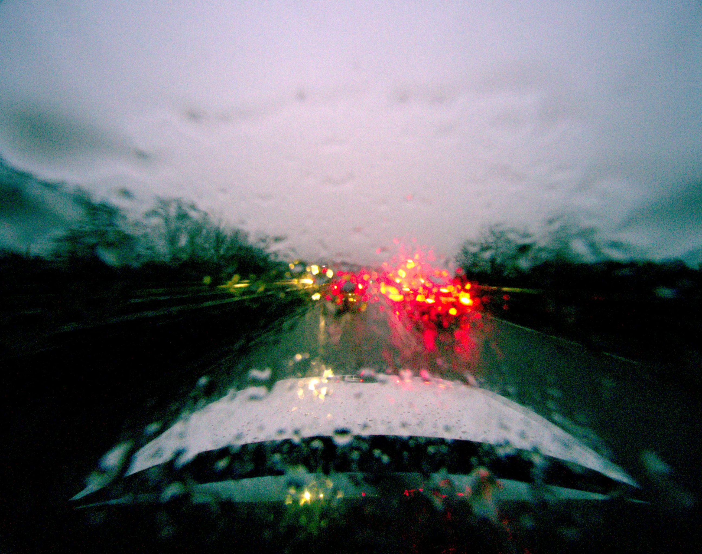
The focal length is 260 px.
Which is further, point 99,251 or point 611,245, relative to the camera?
point 99,251

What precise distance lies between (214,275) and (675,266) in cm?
3531

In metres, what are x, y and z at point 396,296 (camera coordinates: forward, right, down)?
(19.00, 2.95, 1.47)

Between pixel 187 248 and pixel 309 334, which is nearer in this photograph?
pixel 309 334

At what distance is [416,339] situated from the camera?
20.7 ft

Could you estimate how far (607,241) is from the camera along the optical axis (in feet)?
49.0

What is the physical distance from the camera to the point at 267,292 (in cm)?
979

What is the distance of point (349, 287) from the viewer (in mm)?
11282

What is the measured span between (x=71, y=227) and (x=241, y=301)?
40534mm

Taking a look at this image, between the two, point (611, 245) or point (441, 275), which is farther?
point (611, 245)

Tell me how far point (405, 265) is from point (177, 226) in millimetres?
38366

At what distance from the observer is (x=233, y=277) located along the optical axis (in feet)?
110

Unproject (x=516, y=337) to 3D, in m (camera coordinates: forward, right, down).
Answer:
(6.63, 4.05, 1.55)

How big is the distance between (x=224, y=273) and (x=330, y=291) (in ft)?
89.4

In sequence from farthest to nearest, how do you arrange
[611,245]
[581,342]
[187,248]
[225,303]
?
[187,248] → [611,245] → [225,303] → [581,342]

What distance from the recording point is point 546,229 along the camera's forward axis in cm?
1715

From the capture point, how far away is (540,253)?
16137 millimetres

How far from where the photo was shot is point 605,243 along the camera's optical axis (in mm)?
14626

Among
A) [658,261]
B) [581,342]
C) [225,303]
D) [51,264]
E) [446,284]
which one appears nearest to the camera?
[581,342]

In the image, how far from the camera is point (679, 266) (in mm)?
9514

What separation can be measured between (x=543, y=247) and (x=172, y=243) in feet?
151

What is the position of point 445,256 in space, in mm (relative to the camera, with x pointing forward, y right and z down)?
(8924, 3035, -652)

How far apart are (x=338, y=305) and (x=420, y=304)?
12.1 ft
